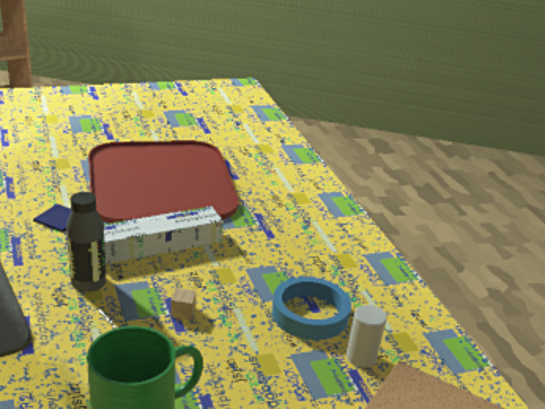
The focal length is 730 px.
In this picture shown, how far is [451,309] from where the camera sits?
2.358 meters

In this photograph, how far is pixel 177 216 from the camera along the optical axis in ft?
3.330

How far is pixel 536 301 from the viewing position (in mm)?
2440

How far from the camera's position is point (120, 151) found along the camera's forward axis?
1.238 m

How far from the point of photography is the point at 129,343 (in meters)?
0.720

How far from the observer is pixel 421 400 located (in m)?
0.746

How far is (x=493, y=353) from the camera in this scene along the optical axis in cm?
218.7
